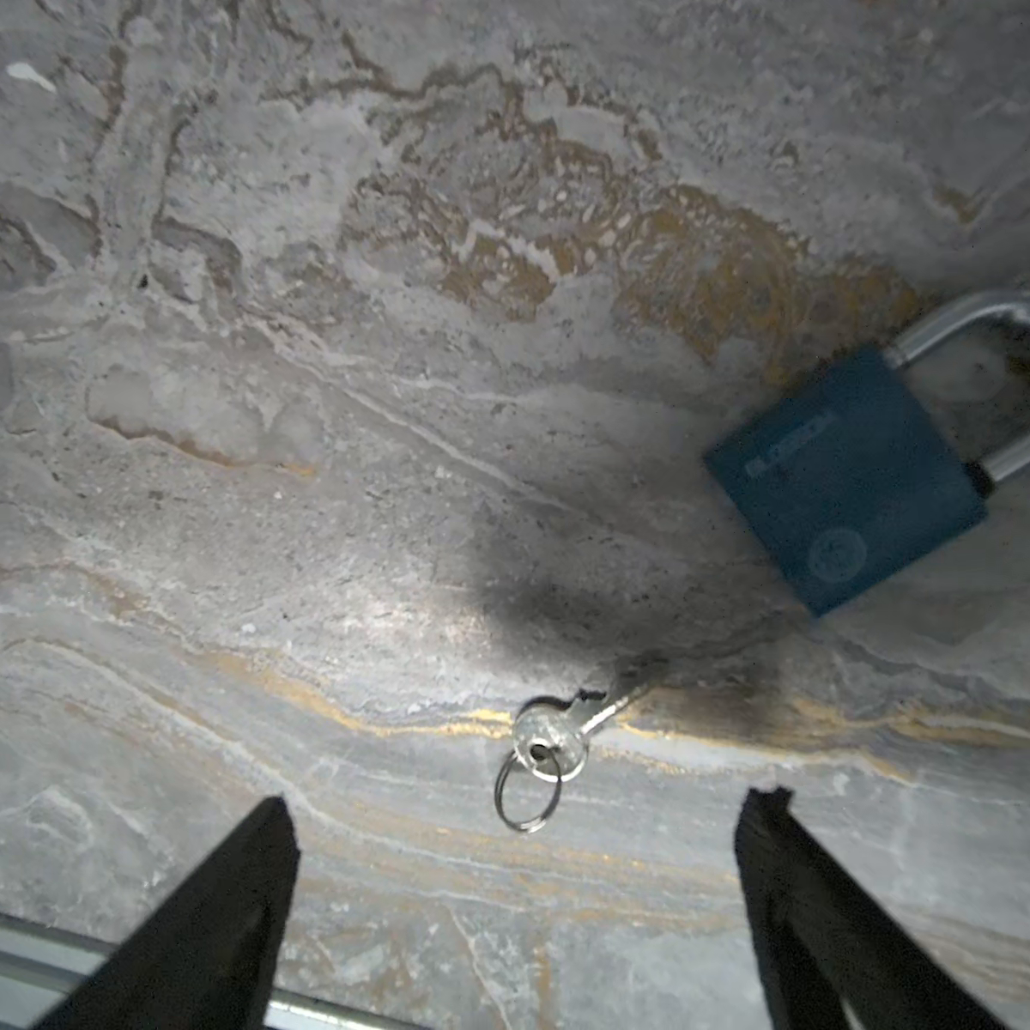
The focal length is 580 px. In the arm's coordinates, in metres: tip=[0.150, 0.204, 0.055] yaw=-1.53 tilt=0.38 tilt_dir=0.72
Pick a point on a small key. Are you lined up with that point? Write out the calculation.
Small key: pixel (555, 736)
Spot straight below the gripper: (558, 689)
Offset right in the picture ≈ 0.000 m
Offset up in the picture ≈ -0.012 m
Picture right, in the arm's axes = (cos(yaw), sin(yaw)) = (cos(-1.53), sin(-1.53)) = (0.041, -0.999)
Picture up, in the arm's axes = (-sin(yaw), cos(yaw)) = (0.999, 0.041)
Move = offset right · picture right + offset up · picture up = 0.000 · (0.041, -0.999) + (-0.012) · (0.999, 0.041) = (-0.012, 0.000) m
Goal = tip + move = (0.150, 0.204) + (-0.012, 0.000) = (0.138, 0.204) m
Distance to move = √((-0.012)² + 0.000²) = 0.012 m
Lined up (within 0.02 m)? 0.012 < 0.02, so yes
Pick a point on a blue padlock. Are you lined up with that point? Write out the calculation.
Blue padlock: pixel (849, 481)
Spot straight below the gripper: (558, 689)
Offset right in the picture ≈ 0.055 m
Offset up in the picture ≈ 0.051 m
Picture right, in the arm's axes = (cos(yaw), sin(yaw)) = (cos(-1.53), sin(-1.53)) = (0.041, -0.999)
Picture up, in the arm's axes = (-sin(yaw), cos(yaw)) = (0.999, 0.041)
Move = offset right · picture right + offset up · picture up = 0.055 · (0.041, -0.999) + 0.051 · (0.999, 0.041) = (0.053, -0.053) m
Goal = tip + move = (0.150, 0.204) + (0.053, -0.053) = (0.203, 0.151) m
Distance to move = √(0.053² + (-0.053)²) = 0.075 m
Lined up (within 0.02 m)? 0.075 ≥ 0.02, so no
